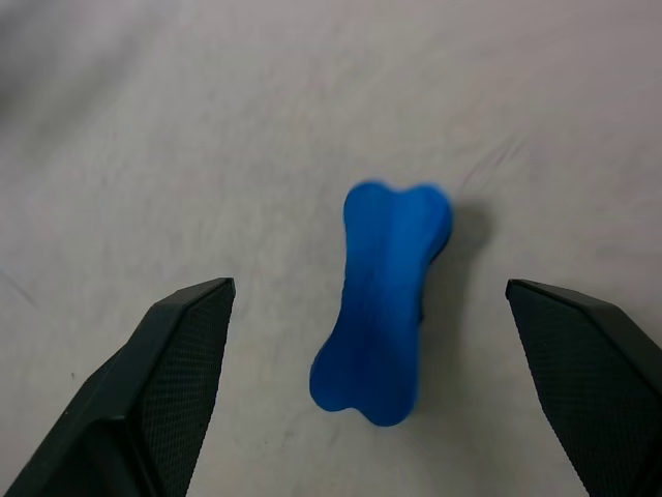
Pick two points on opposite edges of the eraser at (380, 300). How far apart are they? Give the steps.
Physical size ≈ 7.1 cm
Opposite edges: (358, 410), (403, 190)
Size in pixels = √((403 − 358)² + (410 − 190)²) = 225 px
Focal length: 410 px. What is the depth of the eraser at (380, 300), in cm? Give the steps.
Distance from the camera = focal length × physical size / size in pixels = 410 × 7.1 / 225 = 12.9 cm
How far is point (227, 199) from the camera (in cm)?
18.9
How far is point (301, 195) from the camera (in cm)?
17.4
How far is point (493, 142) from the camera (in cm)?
14.4
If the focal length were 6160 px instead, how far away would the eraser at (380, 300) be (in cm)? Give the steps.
Distance from the camera = focal length × physical size / size in pixels = 6160 × 7.1 / 225 = 194.4 cm
